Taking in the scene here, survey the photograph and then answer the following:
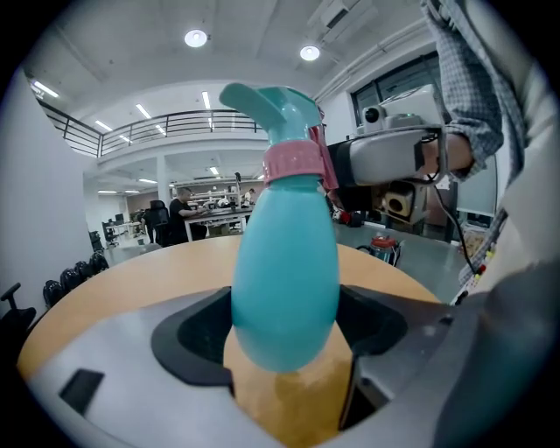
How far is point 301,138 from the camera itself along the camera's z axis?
0.059 meters

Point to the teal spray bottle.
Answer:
(284,271)

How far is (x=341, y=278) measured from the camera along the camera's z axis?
24.4 cm

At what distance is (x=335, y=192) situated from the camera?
0.122m
